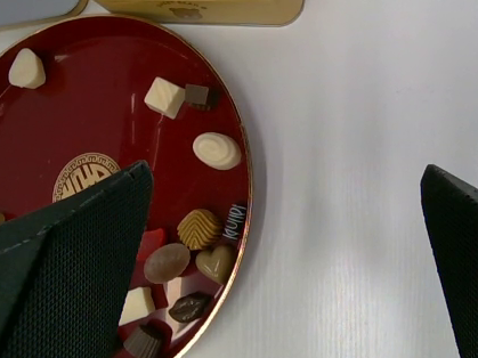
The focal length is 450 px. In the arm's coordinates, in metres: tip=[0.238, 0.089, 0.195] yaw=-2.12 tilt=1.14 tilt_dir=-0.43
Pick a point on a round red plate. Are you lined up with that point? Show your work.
Round red plate: at (8, 140)
Spot straight below the gripper: (354, 205)
Offset right in the image ~ -0.308 m
Offset up in the image ~ 0.059 m
Image right, in the arm's axes = (cos(yaw), sin(yaw)) = (cos(-2.12), sin(-2.12)) = (-0.522, -0.853)
Image up, in the arm's axes = (-sin(yaw), cos(yaw)) = (0.853, -0.522)
Move = offset right * image right + offset up * image up = -0.308 * (-0.522, -0.853) + 0.059 * (0.853, -0.522) = (0.211, 0.232) m
Goal = tip + move = (0.238, 0.089) + (0.211, 0.232) = (0.449, 0.321) m
Length of the move = sqrt(0.211**2 + 0.232**2) = 0.314 m
Lined up (within 0.02 m)? 0.314 >= 0.02, so no
